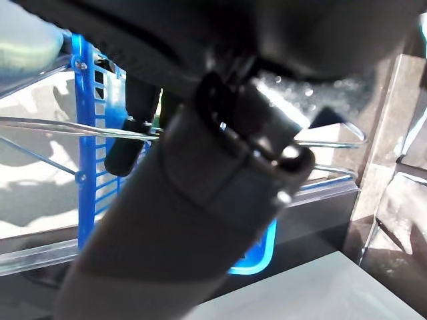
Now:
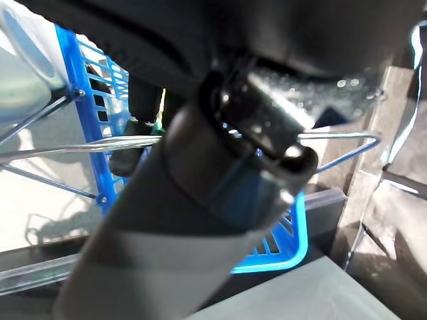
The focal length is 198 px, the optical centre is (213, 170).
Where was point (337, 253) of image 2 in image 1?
[351, 248]
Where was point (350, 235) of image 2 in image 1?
[364, 229]
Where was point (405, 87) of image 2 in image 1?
[418, 76]
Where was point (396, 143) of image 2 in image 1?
[410, 135]
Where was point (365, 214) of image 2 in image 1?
[379, 208]
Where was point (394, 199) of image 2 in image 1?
[409, 191]
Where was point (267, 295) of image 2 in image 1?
[278, 287]
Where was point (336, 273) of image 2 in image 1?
[350, 269]
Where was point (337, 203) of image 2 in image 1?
[349, 195]
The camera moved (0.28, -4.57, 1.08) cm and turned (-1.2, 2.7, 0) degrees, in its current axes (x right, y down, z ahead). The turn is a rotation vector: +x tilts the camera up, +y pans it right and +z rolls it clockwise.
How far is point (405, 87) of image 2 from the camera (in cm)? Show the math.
In image 1: (418, 76)
Lens distortion: too large to triangulate
Depth by eye ≈ 65.5 cm
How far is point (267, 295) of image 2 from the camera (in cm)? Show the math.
In image 1: (278, 287)
Lens distortion: small
Corrected for the turn = (278, 287) rotated by (1.2, -2.7, 0) degrees = (267, 280)
Parallax in y = 280 − 295 = -15 px
Pixels from centre = 280 − 170 = 110 px
Depth = (focal length × move down − pixels from centre × move ahead) ÷ parallax = (198 × (-4.57) − 110 × 1.08) ÷ (-15) = (-904.86 − 118.8) ÷ (-15) = -1023.66 ÷ (-15) = 68.2 cm
